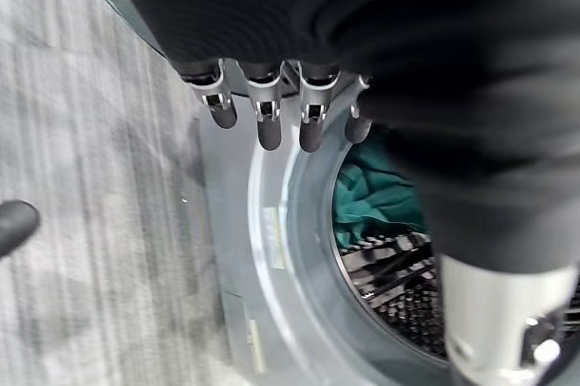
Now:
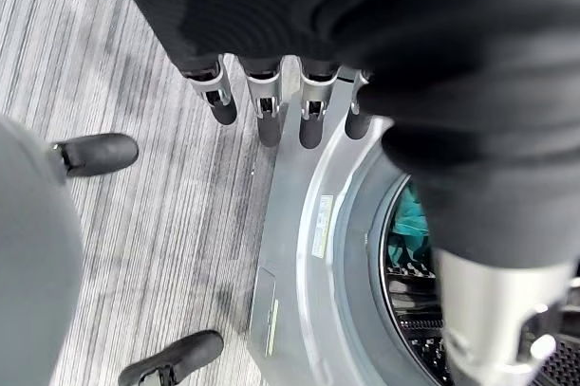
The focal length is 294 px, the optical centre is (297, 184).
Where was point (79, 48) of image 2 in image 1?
out of view
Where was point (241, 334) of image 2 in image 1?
[226, 361]
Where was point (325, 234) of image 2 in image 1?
[279, 245]
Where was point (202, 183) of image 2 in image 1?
[132, 229]
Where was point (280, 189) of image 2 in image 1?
[220, 208]
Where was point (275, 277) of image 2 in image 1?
[243, 298]
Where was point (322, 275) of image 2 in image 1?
[288, 285]
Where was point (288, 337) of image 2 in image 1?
[273, 350]
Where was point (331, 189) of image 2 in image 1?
[272, 199]
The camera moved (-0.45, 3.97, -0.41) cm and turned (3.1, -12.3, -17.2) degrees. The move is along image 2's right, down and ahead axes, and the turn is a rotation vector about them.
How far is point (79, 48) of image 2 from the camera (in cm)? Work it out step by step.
Match in image 1: out of view, so can't triangulate
Estimated depth ≈ 49.2 cm
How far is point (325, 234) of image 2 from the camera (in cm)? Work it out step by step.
Match in image 1: (279, 245)
Lens distortion: small
Without the rotation = (279, 245) rotated by (-3.1, 12.3, 17.2) degrees = (322, 263)
Parallax in y = 263 - 234 = 29 px
Pixels from centre = 263 - 184 = 79 px
Depth = (focal length * move down - pixels from centre * move ahead) / parallax = (294 * 3.97 - 79 * (-0.41)) / 29 = (1167.18 - (-32.39)) / 29 = 1199.57 / 29 = 41.4 cm
